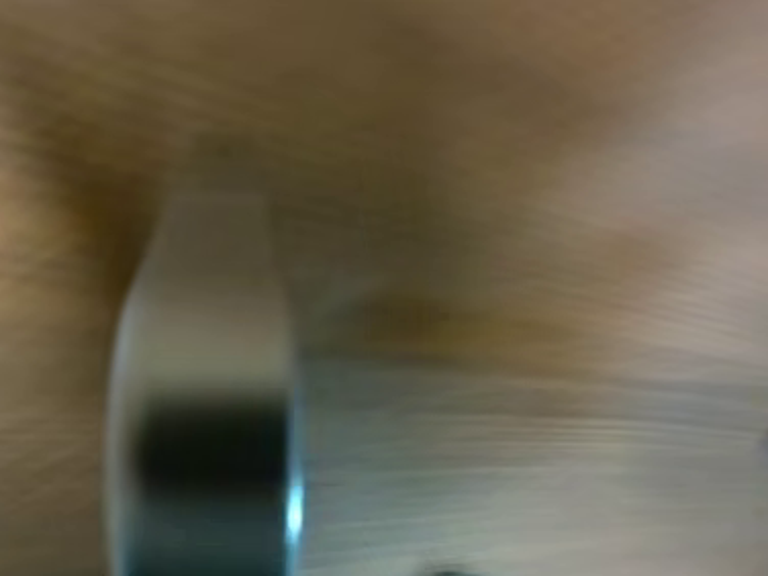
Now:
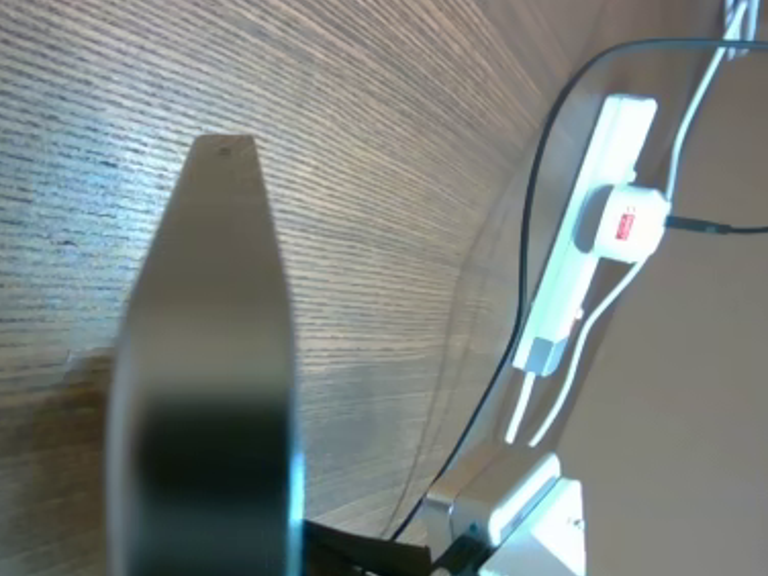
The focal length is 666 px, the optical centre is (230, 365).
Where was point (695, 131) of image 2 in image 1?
out of view
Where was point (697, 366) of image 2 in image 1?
out of view
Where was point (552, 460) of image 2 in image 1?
moved
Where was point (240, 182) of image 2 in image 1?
moved
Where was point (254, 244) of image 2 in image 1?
moved
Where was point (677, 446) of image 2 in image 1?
out of view
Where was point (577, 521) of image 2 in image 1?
out of view
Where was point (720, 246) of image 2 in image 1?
out of view
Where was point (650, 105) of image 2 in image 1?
out of view
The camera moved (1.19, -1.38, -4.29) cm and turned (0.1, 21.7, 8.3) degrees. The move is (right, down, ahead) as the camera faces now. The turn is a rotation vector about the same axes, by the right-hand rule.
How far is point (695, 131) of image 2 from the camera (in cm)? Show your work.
Match in image 1: out of view, so can't triangulate
Estimated depth ~ 73.4 cm
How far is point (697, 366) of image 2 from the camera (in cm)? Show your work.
Match in image 1: out of view, so can't triangulate
Estimated depth ~ 75.1 cm
